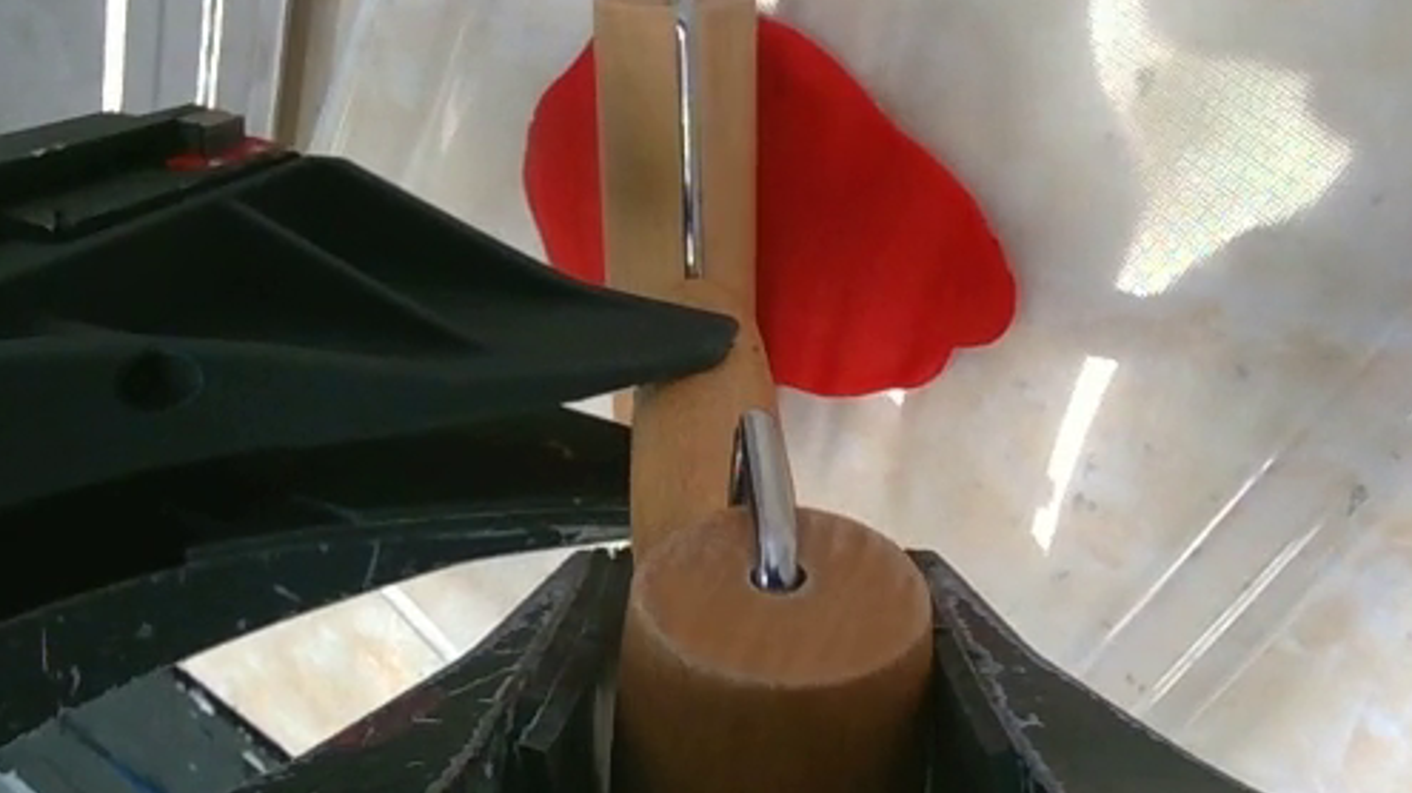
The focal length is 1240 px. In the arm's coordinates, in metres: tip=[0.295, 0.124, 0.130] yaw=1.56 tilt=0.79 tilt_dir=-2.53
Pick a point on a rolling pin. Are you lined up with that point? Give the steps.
Rolling pin: pixel (771, 657)
Where the gripper would land, going straight down: (1064, 382)
Gap right in the picture ≈ 0.022 m (as if seen from straight overhead; perspective puts the point's pixel left of the landing spot)
Gap up in the picture ≈ 0.008 m (as if seen from straight overhead; perspective puts the point's pixel below the landing spot)
Picture right, in the arm's axes = (cos(yaw), sin(yaw)) = (cos(1.56), sin(1.56)) = (0.011, 1.000)
Picture up, in the arm's axes = (-sin(yaw), cos(yaw)) = (-1.000, 0.011)
Move = gap right * picture right + gap up * picture up = 0.022 * (0.011, 1.000) + 0.008 * (-1.000, 0.011) = (-0.008, 0.022) m
Goal = tip + move = (0.295, 0.124) + (-0.008, 0.022) = (0.287, 0.146) m
Length of the move = sqrt((-0.008)^2 + 0.022^2) = 0.023 m
Lined up (within 0.02 m)? 0.023 >= 0.02, so no
